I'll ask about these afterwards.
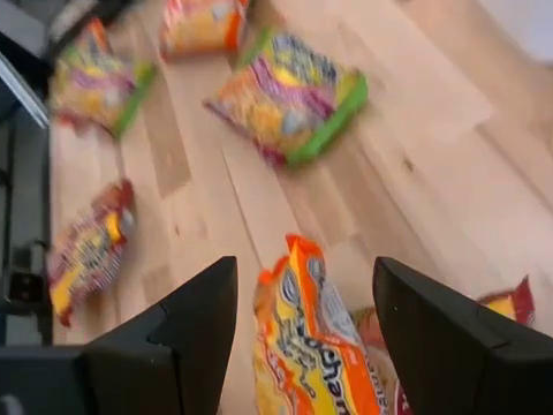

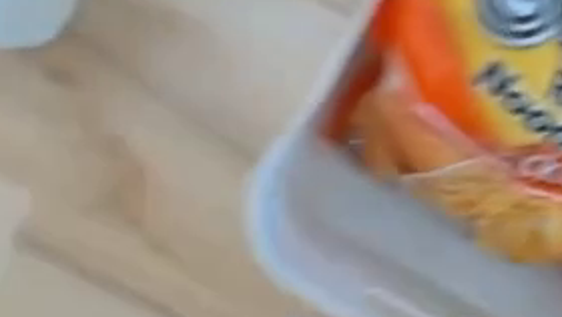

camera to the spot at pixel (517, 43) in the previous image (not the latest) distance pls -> About 29.0 centimetres.
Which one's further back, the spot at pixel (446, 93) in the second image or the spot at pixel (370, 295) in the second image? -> The spot at pixel (370, 295) in the second image.
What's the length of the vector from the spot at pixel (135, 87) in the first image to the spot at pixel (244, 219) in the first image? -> About 30.3 centimetres.
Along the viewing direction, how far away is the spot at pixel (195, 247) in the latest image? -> About 25.1 centimetres.
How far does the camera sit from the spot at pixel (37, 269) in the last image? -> About 25.9 centimetres.
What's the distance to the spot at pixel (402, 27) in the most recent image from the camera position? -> About 17.2 centimetres.
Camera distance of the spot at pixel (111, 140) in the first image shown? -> About 50.7 centimetres.
